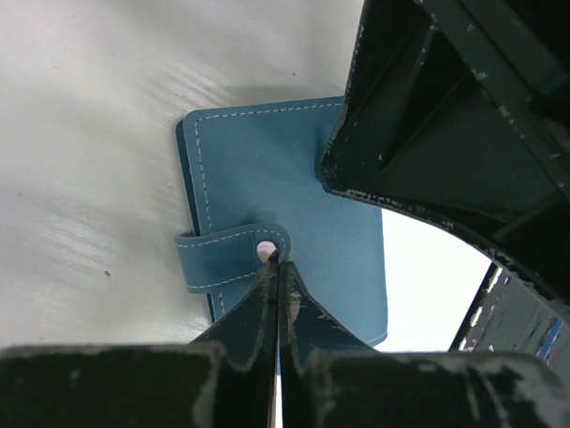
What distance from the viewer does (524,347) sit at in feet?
0.752

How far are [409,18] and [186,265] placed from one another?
0.339ft

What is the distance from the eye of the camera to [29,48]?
127mm

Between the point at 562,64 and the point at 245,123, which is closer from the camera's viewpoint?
the point at 562,64

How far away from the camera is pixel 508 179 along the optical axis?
0.257 feet

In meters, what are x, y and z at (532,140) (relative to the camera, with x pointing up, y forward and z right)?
(0.011, 0.059, 0.036)

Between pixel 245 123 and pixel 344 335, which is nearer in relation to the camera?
pixel 344 335

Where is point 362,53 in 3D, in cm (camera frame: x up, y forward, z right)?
(4.1, 10.4, 2.0)

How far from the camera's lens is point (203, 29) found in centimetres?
14.3

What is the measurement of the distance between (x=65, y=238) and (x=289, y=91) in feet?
0.322

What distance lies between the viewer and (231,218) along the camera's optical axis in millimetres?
142

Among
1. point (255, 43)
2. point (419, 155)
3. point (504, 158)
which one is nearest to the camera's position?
point (504, 158)

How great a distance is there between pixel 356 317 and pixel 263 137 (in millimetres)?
83

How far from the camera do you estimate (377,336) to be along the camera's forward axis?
17.2 centimetres

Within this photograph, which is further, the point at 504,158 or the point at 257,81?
the point at 257,81

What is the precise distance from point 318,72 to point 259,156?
4.6 centimetres

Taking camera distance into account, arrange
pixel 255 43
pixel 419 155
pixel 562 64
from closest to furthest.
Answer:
pixel 562 64
pixel 419 155
pixel 255 43

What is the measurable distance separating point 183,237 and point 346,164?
6.6 centimetres

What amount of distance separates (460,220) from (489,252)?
0.037ft

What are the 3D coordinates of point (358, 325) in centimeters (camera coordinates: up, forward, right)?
(-4.6, 16.7, 3.0)

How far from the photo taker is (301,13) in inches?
6.03

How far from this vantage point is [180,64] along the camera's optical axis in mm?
142

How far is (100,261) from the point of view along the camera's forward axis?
0.479 feet
